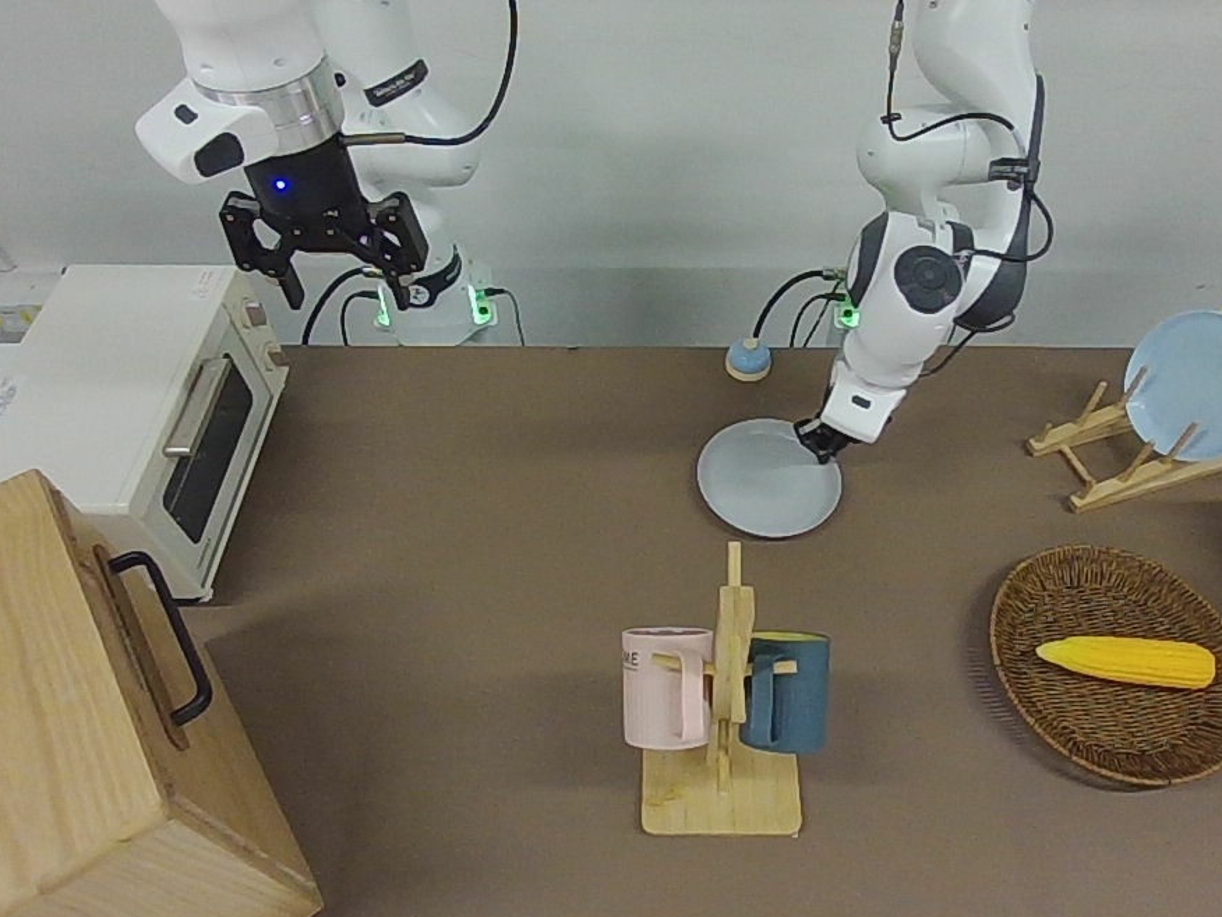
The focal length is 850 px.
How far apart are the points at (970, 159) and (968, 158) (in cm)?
0.4
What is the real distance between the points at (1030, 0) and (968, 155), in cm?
19.0
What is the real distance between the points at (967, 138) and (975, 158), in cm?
2.9
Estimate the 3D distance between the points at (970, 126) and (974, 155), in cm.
3.8
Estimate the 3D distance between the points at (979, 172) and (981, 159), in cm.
2.1
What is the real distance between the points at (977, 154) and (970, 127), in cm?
3.6
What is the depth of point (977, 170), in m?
1.17
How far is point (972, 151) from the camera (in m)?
1.15
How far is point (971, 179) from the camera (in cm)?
119.1
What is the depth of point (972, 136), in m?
1.14
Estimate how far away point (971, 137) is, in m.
1.14
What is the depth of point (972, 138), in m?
1.15
